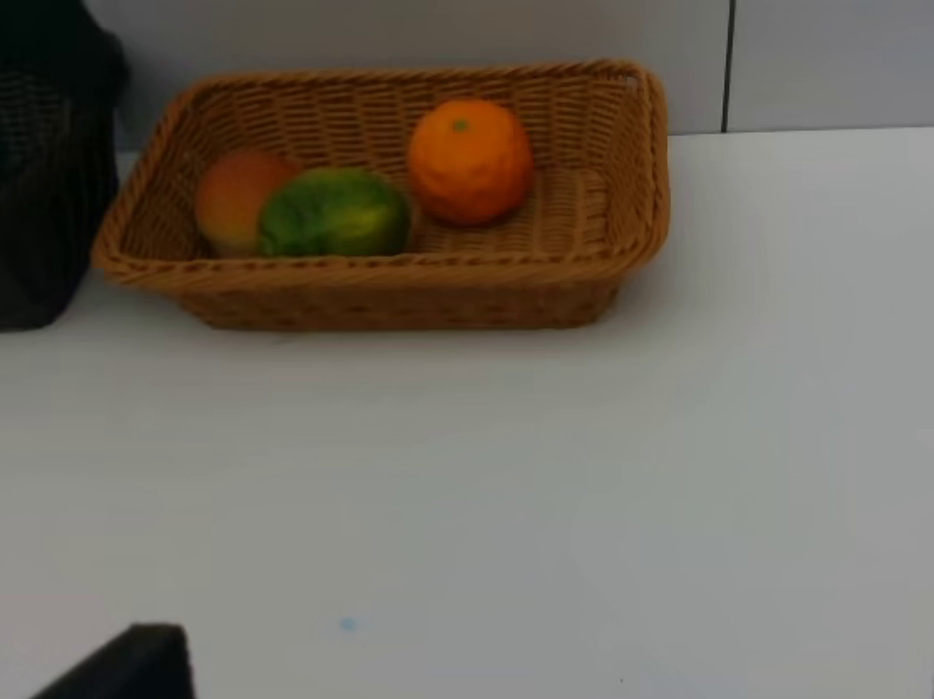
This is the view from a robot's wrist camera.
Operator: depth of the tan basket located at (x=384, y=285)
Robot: The camera is 49.7cm from the tan basket located at (x=384, y=285).
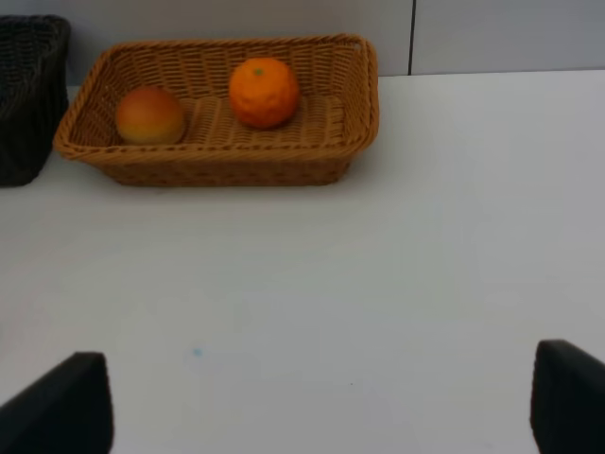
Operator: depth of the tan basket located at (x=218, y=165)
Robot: The camera is 51.8cm from the tan basket located at (x=218, y=165).
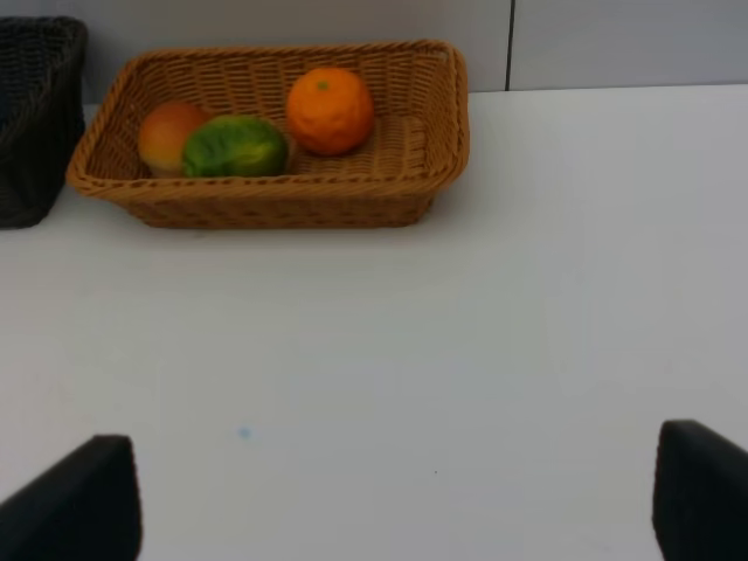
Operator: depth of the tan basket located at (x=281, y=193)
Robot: The camera is 49.4cm from the tan basket located at (x=281, y=193).
